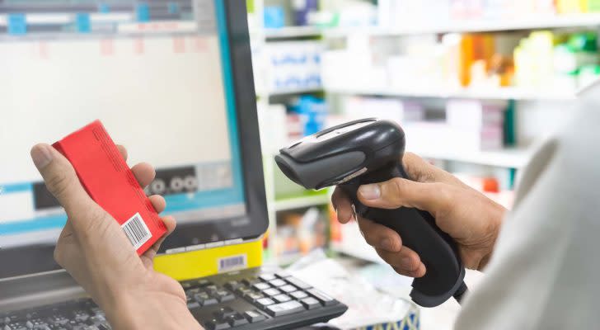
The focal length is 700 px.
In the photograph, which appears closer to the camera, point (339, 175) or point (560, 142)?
point (560, 142)

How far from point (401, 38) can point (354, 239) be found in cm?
123

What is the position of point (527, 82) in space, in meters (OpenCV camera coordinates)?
(1.01, -0.36, 3.08)

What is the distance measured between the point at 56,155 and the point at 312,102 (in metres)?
3.62

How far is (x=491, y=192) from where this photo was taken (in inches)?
129

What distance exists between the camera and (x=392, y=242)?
34.8 inches

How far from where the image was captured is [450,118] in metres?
3.52

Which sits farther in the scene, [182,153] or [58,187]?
[182,153]

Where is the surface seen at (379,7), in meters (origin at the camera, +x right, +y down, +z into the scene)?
(0.44, -0.88, 3.89)

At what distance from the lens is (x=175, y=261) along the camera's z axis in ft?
3.15

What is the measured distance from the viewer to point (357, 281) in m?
1.07

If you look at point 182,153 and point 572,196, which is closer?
point 572,196

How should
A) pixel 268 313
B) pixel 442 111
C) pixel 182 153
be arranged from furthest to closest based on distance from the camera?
pixel 442 111
pixel 182 153
pixel 268 313

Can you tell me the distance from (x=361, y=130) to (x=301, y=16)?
3.66m

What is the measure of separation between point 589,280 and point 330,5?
3.98 meters

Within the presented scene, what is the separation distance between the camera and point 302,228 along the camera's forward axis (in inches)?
171

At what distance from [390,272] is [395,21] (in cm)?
140

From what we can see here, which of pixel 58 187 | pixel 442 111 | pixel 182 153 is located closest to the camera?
pixel 58 187

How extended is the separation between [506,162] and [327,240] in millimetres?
1608

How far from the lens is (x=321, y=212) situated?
454 cm

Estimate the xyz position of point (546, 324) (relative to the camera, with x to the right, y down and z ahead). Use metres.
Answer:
(0.15, 0.10, 0.44)

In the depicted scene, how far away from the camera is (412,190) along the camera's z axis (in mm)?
836

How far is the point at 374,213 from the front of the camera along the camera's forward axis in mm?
879
